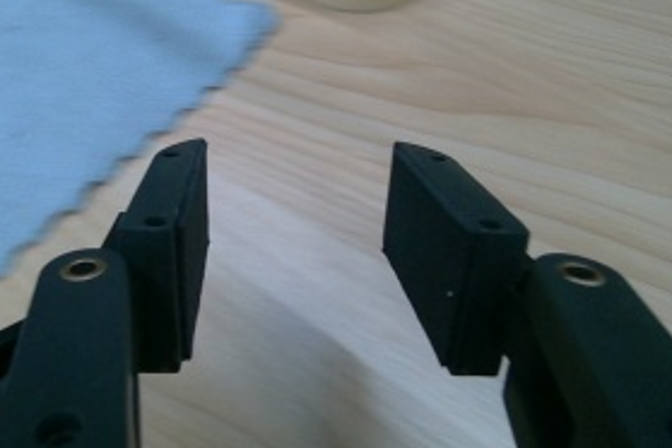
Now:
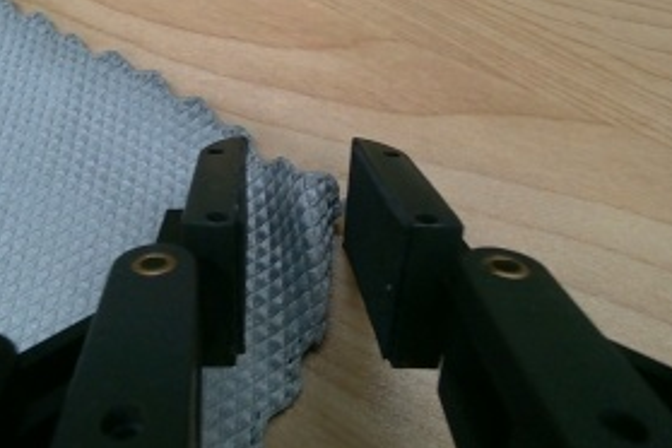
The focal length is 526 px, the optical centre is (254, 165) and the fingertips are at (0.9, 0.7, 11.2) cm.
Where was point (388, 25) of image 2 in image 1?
[429, 55]
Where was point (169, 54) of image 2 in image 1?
[267, 64]
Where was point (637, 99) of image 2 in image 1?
[616, 111]
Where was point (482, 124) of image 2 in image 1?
[498, 120]
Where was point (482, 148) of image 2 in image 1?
[499, 135]
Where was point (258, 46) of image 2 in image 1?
[331, 63]
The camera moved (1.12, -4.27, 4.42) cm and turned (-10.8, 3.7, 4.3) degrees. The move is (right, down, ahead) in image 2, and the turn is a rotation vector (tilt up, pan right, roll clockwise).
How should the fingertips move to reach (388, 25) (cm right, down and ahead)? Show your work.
Same point in image 1: (429, 55)
Lens distortion: small
With the camera's turn undone = (429, 55) rotated by (10.8, -3.7, -4.3) degrees = (389, -63)
Disparity in y = -63 - 25 = -88 px
Pixels from centre = -63 - 165 = -228 px
Depth = (focal length · move down - pixels from centre · move ahead) / disparity = (526 · (-4.27) - (-228) · 4.42) / (-88) = (-2246.02 - (-1007.76)) / (-88) = -1238.26 / (-88) = 14.1 cm
Right of the camera = (x - centre x) · depth / focal length = (388 - 254) · 14.1 / 526 = 3.6 cm
Down from the camera = (y - centre y) · depth / focal length = (25 - 165) · 14.1 / 526 = -3.8 cm
From the fingertips = (right, down, depth) - fingertips = (3.6, -3.8, 14.1) - (0.9, 0.7, 11.2) = (2.7, -4.5, 2.9) cm
Between the fingers? no
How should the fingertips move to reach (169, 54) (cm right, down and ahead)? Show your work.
Same point in image 1: (267, 64)
Lens distortion: small
With the camera's turn undone = (267, 64) rotated by (10.8, -3.7, -4.3) degrees = (221, -44)
Disparity in y = -44 - 54 = -98 px
Pixels from centre = -44 - 165 = -209 px
Depth = (focal length · move down - pixels from centre · move ahead) / disparity = (526 · (-4.27) - (-209) · 4.42) / (-98) = (-2246.02 - (-923.78)) / (-98) = -1322.24 / (-98) = 13.5 cm
Right of the camera = (x - centre x) · depth / focal length = (169 - 254) · 13.5 / 526 = -2.2 cm
Down from the camera = (y - centre y) · depth / focal length = (54 - 165) · 13.5 / 526 = -2.8 cm
From the fingertips = (right, down, depth) - fingertips = (-2.2, -2.8, 13.5) - (0.9, 0.7, 11.2) = (-3.1, -3.5, 2.3) cm
Between the fingers? no
